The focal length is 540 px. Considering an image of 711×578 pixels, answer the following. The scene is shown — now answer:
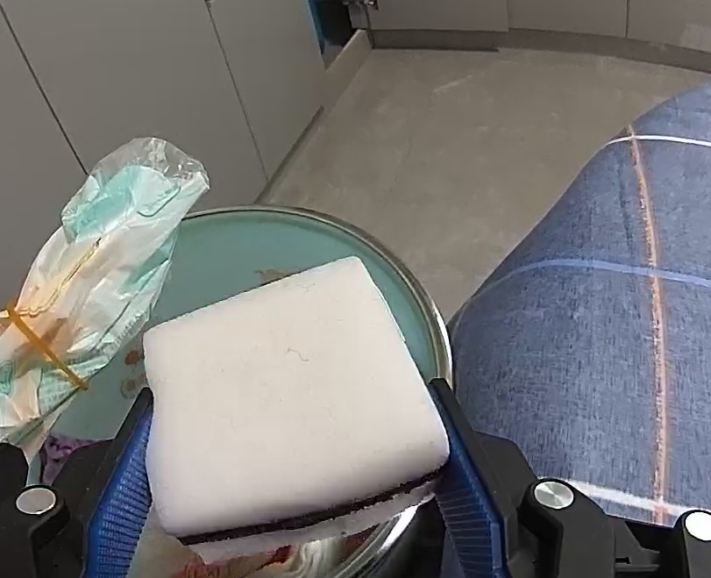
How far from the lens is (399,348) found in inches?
4.25

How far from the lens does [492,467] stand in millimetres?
88

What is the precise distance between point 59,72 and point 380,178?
795 millimetres

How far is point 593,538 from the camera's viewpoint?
6.9cm

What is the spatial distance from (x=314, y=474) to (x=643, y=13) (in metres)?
1.715

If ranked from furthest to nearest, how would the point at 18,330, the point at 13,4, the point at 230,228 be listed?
1. the point at 13,4
2. the point at 230,228
3. the point at 18,330

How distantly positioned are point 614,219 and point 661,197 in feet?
0.101

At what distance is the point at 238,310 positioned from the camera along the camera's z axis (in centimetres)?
11.9

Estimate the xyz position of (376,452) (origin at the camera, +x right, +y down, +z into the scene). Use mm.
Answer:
(4, 29, 94)

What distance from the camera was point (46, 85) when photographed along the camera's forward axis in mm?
571

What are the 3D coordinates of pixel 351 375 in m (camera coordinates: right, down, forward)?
(-0.001, 0.017, 0.104)

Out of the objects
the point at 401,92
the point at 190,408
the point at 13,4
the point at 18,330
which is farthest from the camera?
the point at 401,92

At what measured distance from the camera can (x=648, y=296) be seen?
18.2 cm

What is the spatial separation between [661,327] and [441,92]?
1.419 metres

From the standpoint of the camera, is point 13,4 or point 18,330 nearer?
point 18,330

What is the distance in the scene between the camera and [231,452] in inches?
3.77

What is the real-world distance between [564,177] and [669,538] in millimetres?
1213

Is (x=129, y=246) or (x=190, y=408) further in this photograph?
(x=129, y=246)

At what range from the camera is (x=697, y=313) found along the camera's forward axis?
173mm

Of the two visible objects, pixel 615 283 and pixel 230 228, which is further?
pixel 230 228

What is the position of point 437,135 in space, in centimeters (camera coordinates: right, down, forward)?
(21.5, -38.6, 133.2)

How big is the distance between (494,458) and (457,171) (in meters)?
1.196

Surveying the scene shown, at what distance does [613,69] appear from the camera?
4.666 feet
